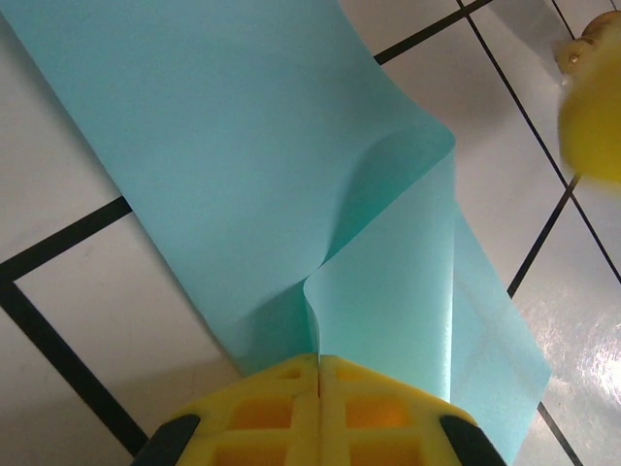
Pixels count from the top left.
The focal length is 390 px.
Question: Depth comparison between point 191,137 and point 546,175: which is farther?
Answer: Point 546,175

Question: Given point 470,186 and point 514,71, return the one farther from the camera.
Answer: Point 514,71

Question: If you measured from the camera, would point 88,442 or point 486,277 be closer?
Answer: Point 88,442

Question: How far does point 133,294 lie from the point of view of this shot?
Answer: 3.2 inches

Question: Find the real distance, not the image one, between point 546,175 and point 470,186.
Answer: 2.4 inches

